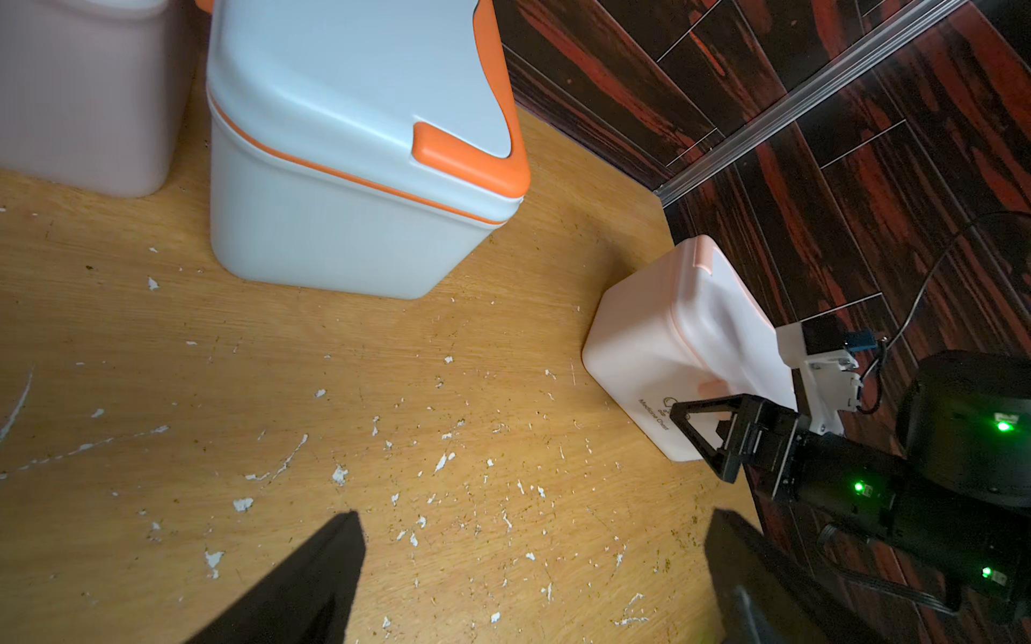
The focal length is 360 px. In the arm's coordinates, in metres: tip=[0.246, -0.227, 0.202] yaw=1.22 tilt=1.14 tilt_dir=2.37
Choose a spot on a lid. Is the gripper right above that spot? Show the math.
Lid: pixel (370, 88)
Where the gripper would land: (320, 539)
Offset right in the image ~ -0.063 m (as if seen from straight overhead; perspective puts the point's pixel right of the landing spot)
Offset up in the image ~ 0.163 m
Image right, in the arm's axes = (cos(yaw), sin(yaw)) = (cos(1.22), sin(1.22)) = (0.344, 0.939)
Image up, in the arm's axes = (-sin(yaw), cos(yaw)) = (-0.939, 0.344)
Move = offset right * image right + offset up * image up = -0.063 * (0.344, 0.939) + 0.163 * (-0.939, 0.344) = (-0.175, -0.003) m
Target = tip + move = (0.246, -0.227) + (-0.175, -0.003) = (0.071, -0.230) m
Distance to move = sqrt((-0.175)**2 + (-0.003)**2) = 0.175 m
Lined up (within 0.02 m)? 0.175 >= 0.02, so no
